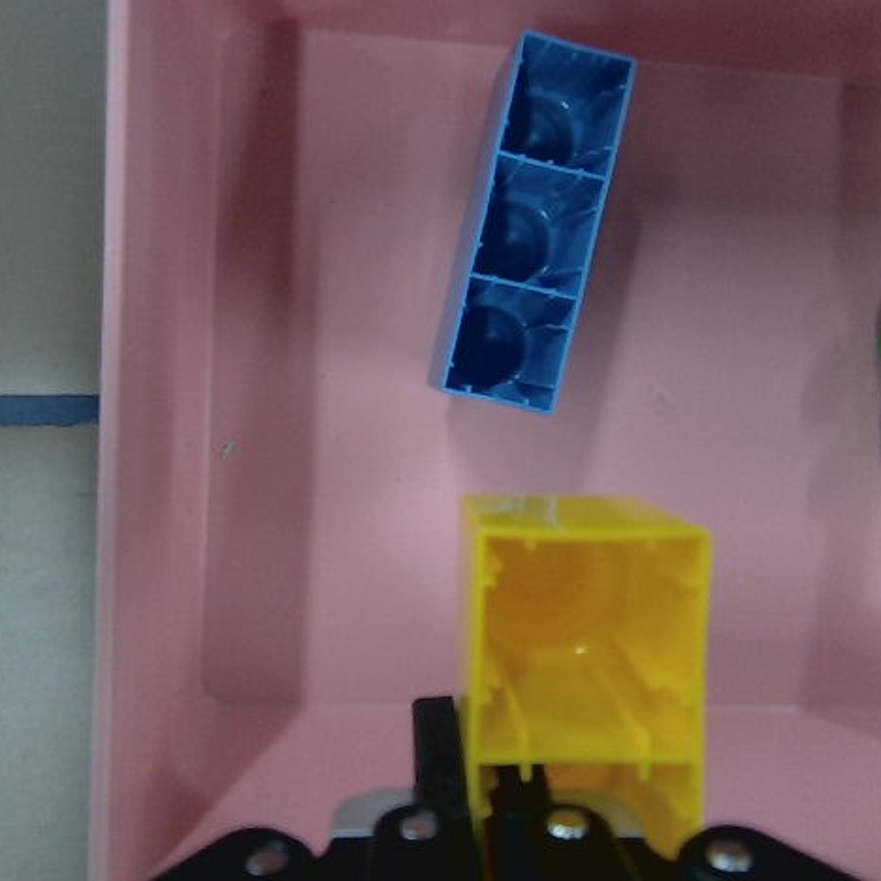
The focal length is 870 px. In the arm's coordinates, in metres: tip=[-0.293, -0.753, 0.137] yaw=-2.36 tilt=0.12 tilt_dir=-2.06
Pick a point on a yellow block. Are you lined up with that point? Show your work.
Yellow block: pixel (590, 588)
Going straight down, the gripper lands at: (406, 572)
Offset right in the picture ≈ 0.019 m
Offset up in the picture ≈ 0.030 m
Picture right, in the arm's axes = (cos(yaw), sin(yaw)) = (cos(-2.36), sin(-2.36)) = (-0.710, -0.704)
Picture up, in the arm's axes = (-sin(yaw), cos(yaw)) = (0.704, -0.710)
Move = offset right × picture right + offset up × picture up = 0.019 × (-0.710, -0.704) + 0.030 × (0.704, -0.710) = (0.008, -0.035) m
New position = tip + move = (-0.293, -0.753) + (0.008, -0.035) = (-0.285, -0.788) m
Length of the move = √(0.008² + (-0.035)²) = 0.036 m
Lined up (within 0.02 m)? 0.036 ≥ 0.02, so no
